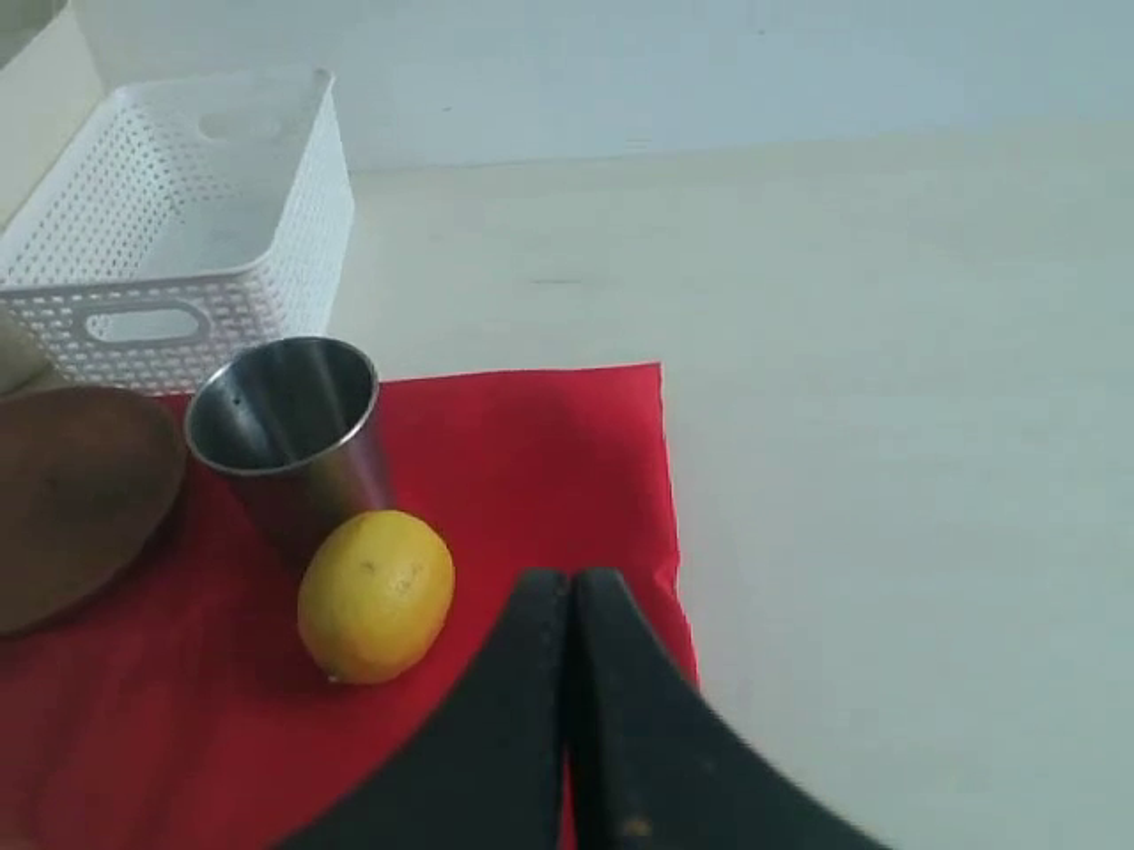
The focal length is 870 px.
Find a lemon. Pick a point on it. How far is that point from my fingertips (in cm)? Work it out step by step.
Where the fingertips would meet: pixel (574, 634), depth ≈ 12.0 cm
Lemon: pixel (376, 592), depth ≈ 31.8 cm
Forward = object depth − fingertip depth = 31.8 − 12.0 = 19.8 cm
Right of the fingertips ≈ -6.9 cm
Down from the fingertips ≈ 4.0 cm
Distance = √(forward² + right² + down²) = √(19.8² + (-6.9)² + 4.0²) = 21.3 cm
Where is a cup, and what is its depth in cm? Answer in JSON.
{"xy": [280, 420], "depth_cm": 40.1}
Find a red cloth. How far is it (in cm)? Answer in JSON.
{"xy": [170, 721], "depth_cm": 34.1}
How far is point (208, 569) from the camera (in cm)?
38.9
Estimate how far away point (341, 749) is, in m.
0.33
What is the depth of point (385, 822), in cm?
6.3
